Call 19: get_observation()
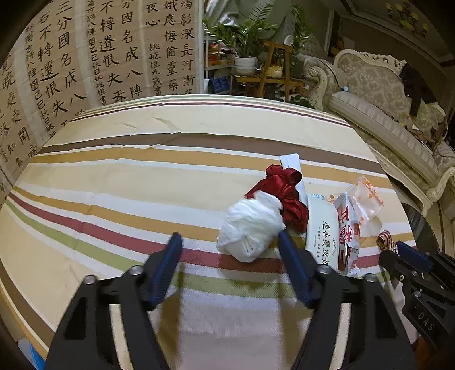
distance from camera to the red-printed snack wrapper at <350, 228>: 4.4 in
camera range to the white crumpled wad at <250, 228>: 4.3 in
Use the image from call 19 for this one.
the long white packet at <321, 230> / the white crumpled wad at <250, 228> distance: 2.4 in
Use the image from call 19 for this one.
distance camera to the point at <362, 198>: 5.7 in
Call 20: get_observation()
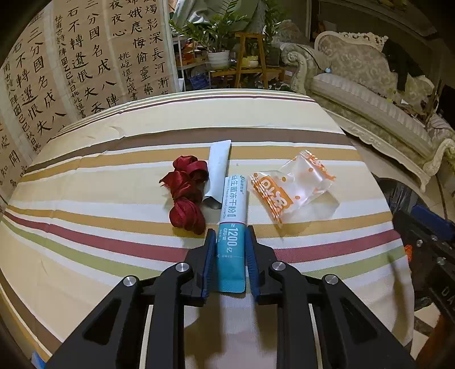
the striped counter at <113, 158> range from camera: 7.6 in
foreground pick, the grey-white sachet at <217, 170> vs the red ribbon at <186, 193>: The red ribbon
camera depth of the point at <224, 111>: 10.0 in
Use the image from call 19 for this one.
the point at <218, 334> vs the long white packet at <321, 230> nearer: The point at <218, 334>
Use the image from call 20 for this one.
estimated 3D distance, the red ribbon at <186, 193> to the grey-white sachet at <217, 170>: 1.6 in
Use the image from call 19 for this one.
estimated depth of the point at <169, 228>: 5.5 in
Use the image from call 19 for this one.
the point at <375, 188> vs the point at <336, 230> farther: The point at <375, 188>
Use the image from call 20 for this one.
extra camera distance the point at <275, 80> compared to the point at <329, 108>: 38.2 in
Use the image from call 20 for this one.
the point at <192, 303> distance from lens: 2.6 in
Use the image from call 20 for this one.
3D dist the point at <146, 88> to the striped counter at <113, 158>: 32.8 in
